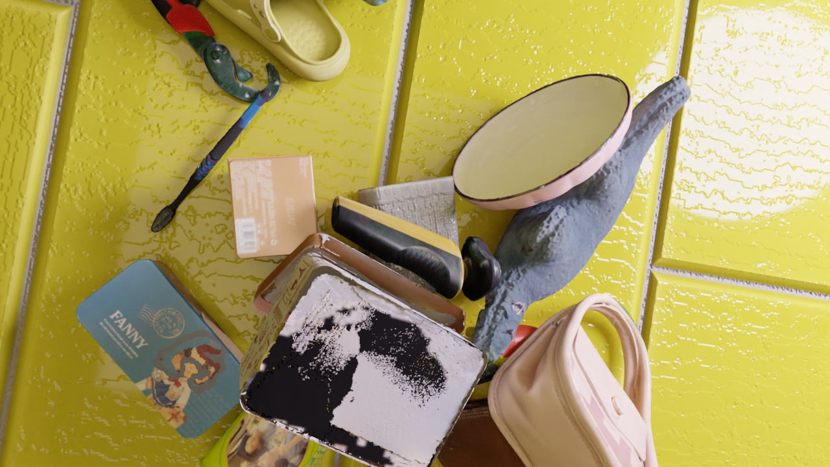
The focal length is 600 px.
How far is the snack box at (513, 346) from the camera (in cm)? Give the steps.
Edges: (533, 326), (477, 387)
True size parallel to the image plane ≈ 9.0 cm
Size in the image = √((533 − 477)² + (387 − 326)²) = 83 px
Distance from the camera = focal length × true size ÷ size in the image = 600 × 9.0 ÷ 83 = 65.1 cm
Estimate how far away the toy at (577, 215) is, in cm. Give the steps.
Edges: (690, 89), (476, 319)
True size parallel to the image plane ≈ 32.6 cm
Size in the image = √((690 − 476)² + (319 − 89)²) = 314 px
Distance from the camera = focal length × true size ÷ size in the image = 600 × 32.6 ÷ 314 = 62.3 cm
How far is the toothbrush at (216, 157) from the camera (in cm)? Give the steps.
Edges: (270, 89), (152, 231)
True size parallel to the image plane ≈ 18.9 cm
Size in the image = √((270 − 152)² + (231 − 89)²) = 185 px
Distance from the camera = focal length × true size ÷ size in the image = 600 × 18.9 ÷ 185 = 61.3 cm
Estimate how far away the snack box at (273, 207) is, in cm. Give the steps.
Edges: (273, 156), (273, 256)
True size parallel to the image plane ≈ 9.8 cm
Size in the image = 256 − 156 = 100 px
Distance from the camera = focal length × true size ÷ size in the image = 600 × 9.8 ÷ 100 = 58.8 cm
